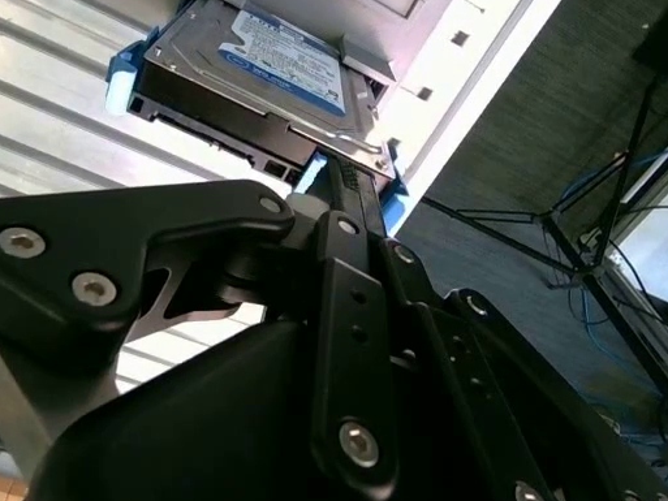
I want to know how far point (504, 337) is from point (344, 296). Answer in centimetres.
4.0cm

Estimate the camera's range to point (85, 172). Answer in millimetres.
355mm

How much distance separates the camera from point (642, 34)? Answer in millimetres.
1087mm

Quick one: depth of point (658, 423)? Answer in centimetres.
185.9cm

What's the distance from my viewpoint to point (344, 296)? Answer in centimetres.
9.2cm

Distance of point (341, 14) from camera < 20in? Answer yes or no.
Yes

